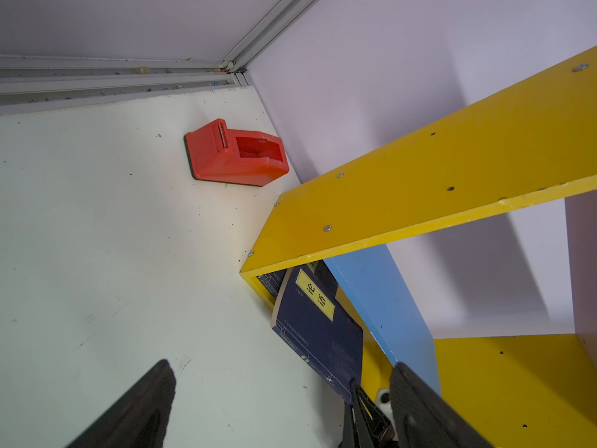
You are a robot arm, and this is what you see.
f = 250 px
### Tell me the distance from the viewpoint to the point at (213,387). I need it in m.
0.284 m.

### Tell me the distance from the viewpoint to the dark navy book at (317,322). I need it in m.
0.375 m.

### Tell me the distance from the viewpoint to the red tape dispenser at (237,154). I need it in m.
0.350 m.

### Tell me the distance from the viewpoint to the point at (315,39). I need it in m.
0.501 m.

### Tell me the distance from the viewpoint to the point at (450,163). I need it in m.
0.278 m.

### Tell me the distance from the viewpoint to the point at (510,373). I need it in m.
0.541 m.

